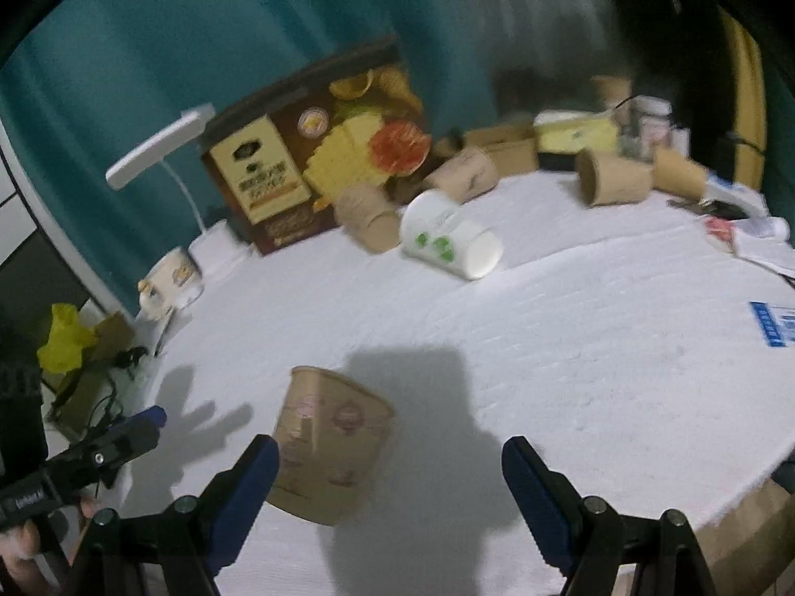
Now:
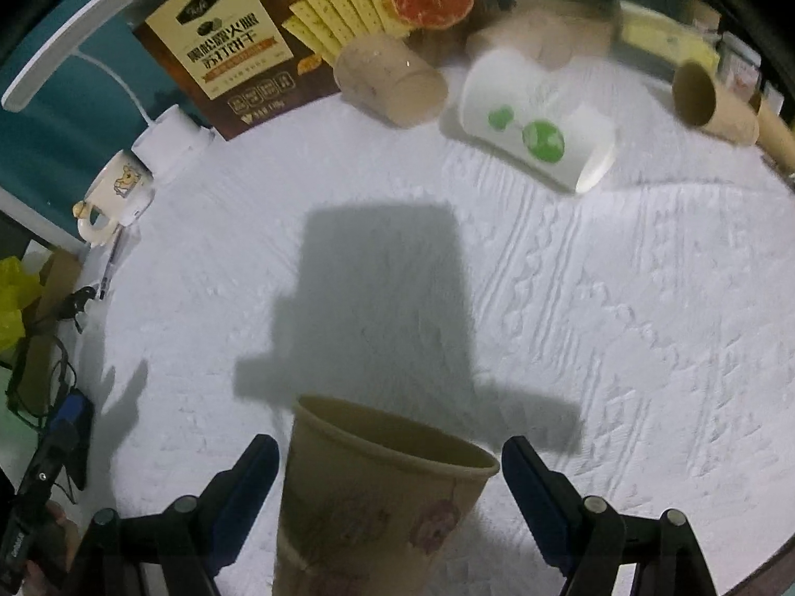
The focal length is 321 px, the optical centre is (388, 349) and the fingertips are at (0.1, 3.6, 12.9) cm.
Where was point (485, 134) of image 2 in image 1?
[418, 252]
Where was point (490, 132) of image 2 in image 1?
[419, 250]
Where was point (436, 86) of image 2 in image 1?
[395, 223]
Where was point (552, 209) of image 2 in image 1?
[457, 292]
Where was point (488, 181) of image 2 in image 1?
[420, 282]
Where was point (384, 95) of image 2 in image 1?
[364, 230]
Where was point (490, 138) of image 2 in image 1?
[421, 254]
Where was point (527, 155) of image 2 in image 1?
[441, 261]
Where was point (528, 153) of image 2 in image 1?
[441, 259]
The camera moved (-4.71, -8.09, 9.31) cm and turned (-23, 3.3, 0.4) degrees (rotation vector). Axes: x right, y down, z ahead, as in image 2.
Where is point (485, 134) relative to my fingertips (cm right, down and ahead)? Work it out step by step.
In image 1: (418, 252)
Lens distortion: too large to triangulate
Depth by eye ≈ 15.5 cm
Right of the camera ≈ 5.9 cm
Down from the camera ≈ -12.9 cm
From the fingertips = (right, down, depth) - fingertips = (5.9, -12.9, 15.5) - (0.1, 3.6, 12.9) = (5.8, -16.5, 2.6) cm
Between the fingers? no
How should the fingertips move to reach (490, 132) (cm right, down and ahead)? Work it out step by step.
In image 1: (419, 250)
Lens distortion: too large to triangulate
Depth by eye ≈ 14.9 cm
Right of the camera ≈ 6.0 cm
Down from the camera ≈ -12.7 cm
From the fingertips = (right, down, depth) - fingertips = (6.0, -12.7, 14.9) - (0.1, 3.6, 12.9) = (5.9, -16.3, 2.0) cm
Between the fingers? no
